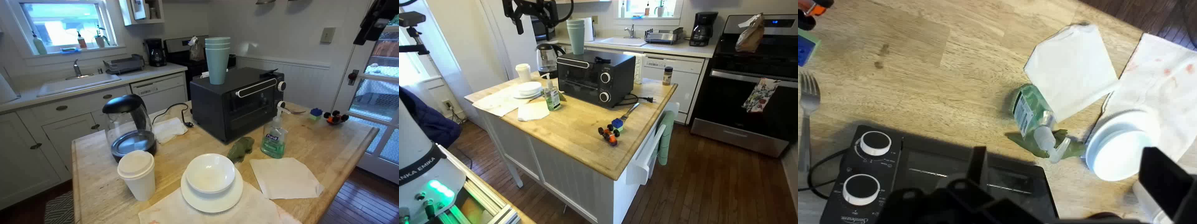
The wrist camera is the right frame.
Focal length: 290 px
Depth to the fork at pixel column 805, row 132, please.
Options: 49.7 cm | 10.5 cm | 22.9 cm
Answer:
49.7 cm
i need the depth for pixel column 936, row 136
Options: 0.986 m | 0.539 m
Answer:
0.539 m
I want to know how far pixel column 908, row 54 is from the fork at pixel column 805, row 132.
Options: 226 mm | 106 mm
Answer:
226 mm
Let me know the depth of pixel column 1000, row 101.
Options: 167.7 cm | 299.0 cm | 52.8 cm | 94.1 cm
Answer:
52.8 cm
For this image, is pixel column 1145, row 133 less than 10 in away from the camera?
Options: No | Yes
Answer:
No
